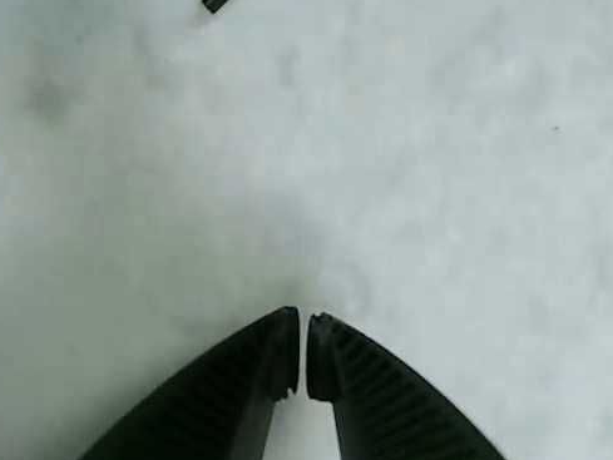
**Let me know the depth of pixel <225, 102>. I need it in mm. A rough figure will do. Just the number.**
139

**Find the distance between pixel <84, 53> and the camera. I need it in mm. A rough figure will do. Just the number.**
141

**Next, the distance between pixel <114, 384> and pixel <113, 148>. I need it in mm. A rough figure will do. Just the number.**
55

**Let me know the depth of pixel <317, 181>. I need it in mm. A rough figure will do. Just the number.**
136

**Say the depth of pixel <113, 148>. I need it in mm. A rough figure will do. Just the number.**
138

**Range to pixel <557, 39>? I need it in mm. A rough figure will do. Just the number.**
139

